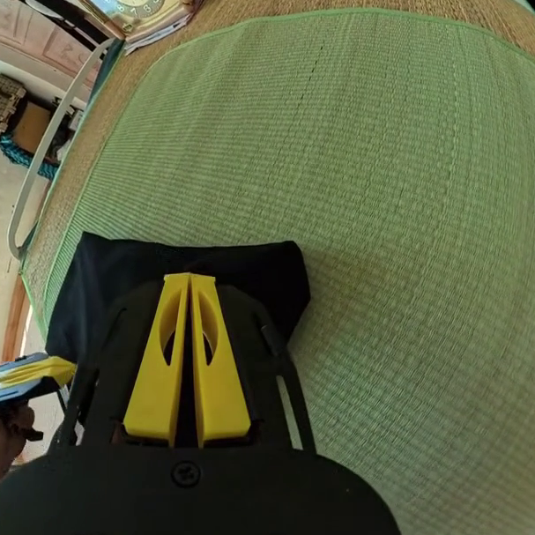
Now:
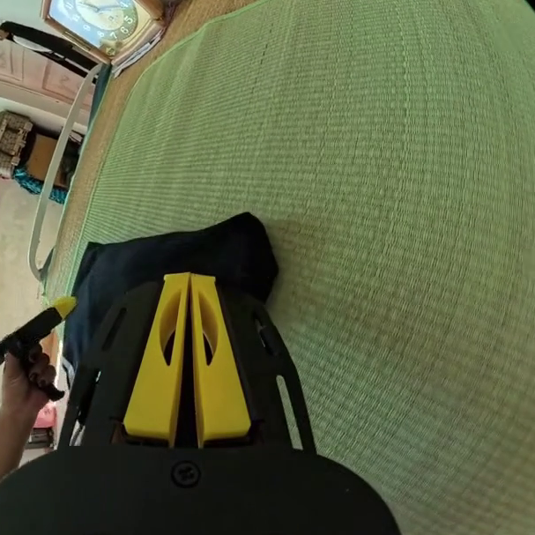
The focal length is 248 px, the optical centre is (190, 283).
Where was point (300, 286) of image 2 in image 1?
[331, 321]
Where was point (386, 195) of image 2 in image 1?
[421, 250]
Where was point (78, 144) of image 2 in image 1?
[71, 117]
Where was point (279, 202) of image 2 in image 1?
[317, 232]
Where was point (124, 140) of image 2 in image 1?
[134, 124]
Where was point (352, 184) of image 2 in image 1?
[393, 233]
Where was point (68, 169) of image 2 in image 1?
[57, 142]
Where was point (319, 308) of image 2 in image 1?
[346, 343]
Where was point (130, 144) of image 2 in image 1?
[140, 130]
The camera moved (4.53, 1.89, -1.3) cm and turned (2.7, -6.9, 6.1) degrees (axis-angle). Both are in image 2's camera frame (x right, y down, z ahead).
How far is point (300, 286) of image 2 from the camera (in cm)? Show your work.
Match in image 1: (331, 321)
Lens distortion: too large to triangulate
Depth ≈ 15.3 cm
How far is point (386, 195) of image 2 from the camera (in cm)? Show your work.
Match in image 1: (421, 250)
Lens distortion: too large to triangulate
Depth ≈ 11.4 cm
